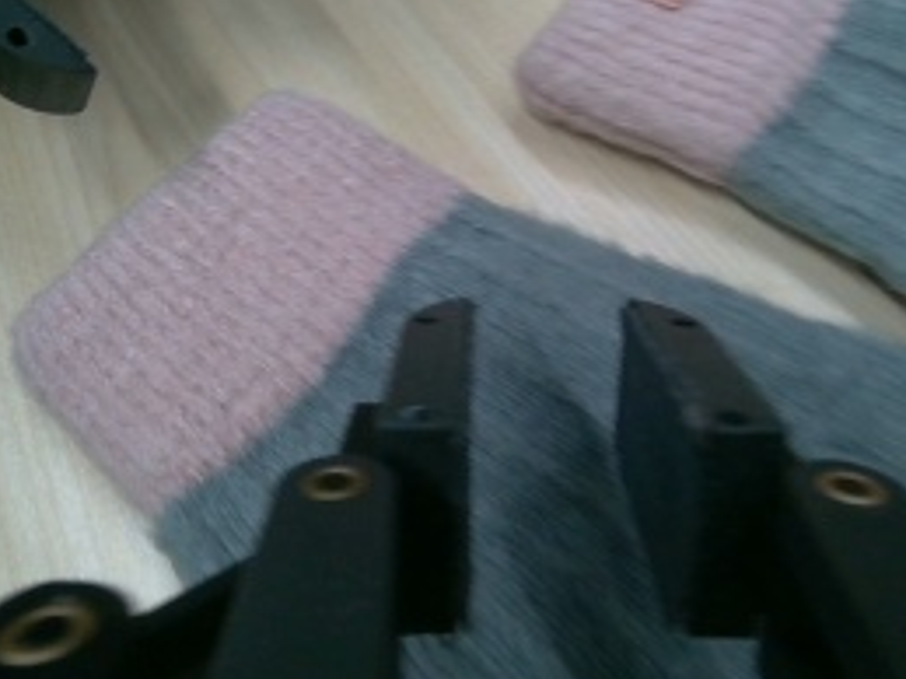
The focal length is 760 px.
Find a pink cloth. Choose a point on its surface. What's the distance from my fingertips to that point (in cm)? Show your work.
Where the fingertips would meet: pixel (530, 362), depth ≈ 11.2 cm
Pink cloth: pixel (208, 288), depth ≈ 13.8 cm
Forward = object depth - fingertip depth = 13.8 - 11.2 = 2.6 cm
Right of the fingertips ≈ -5.6 cm
Down from the fingertips ≈ -1.1 cm
Straight-line distance = √(forward² + right² + down²) = √(2.6² + (-5.6)² + (-1.1)²) = 6.3 cm
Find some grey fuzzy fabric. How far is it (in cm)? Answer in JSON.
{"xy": [568, 656], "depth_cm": 10.8}
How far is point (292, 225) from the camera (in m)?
0.14
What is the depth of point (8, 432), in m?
0.15
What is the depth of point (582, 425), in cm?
12.1
